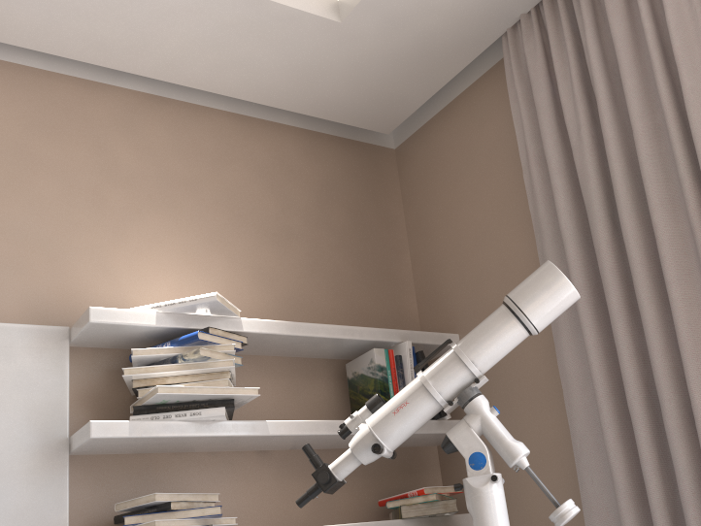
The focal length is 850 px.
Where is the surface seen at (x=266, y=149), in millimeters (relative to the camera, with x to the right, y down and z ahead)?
(-315, -431, 3322)

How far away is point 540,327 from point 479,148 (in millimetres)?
1358

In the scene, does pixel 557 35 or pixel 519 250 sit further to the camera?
pixel 519 250

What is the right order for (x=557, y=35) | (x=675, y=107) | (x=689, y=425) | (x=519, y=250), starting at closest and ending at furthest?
(x=689, y=425) → (x=675, y=107) → (x=557, y=35) → (x=519, y=250)

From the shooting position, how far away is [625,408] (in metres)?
2.34

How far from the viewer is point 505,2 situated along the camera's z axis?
2829 millimetres

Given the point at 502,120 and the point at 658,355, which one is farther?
the point at 502,120

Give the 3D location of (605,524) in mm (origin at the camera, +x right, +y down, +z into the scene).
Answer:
(713, 734, 2321)

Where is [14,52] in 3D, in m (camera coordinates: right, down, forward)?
(-1.09, -0.68, 2.94)

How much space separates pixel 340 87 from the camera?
10.5 ft

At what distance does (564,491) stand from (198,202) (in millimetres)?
1589

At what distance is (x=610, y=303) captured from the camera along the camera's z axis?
2.33 metres

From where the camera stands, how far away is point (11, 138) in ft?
9.25

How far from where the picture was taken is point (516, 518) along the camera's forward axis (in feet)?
9.19

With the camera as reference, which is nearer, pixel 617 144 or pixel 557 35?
pixel 617 144

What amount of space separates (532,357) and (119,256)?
1.39 meters

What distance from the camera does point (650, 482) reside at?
2.12m

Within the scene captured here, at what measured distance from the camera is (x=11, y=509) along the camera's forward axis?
7.76ft

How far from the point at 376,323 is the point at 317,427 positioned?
2.19ft

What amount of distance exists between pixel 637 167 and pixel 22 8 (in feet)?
6.17

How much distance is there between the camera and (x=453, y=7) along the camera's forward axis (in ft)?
9.29

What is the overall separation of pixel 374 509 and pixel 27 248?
141 centimetres

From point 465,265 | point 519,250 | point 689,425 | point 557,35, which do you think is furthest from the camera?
point 465,265
